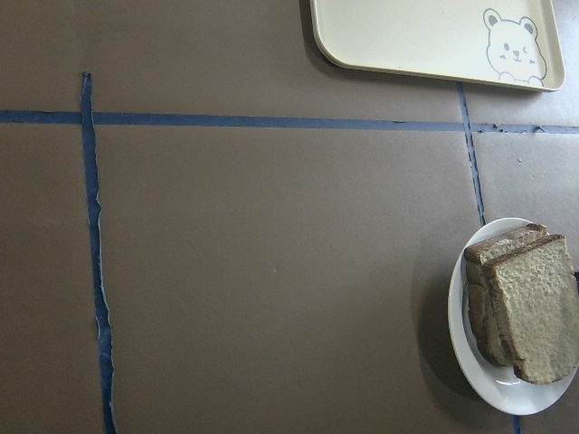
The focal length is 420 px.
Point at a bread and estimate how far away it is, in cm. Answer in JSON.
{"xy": [534, 293], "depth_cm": 41.3}
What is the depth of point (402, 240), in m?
0.432
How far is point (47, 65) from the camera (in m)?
0.319
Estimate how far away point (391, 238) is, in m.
0.426
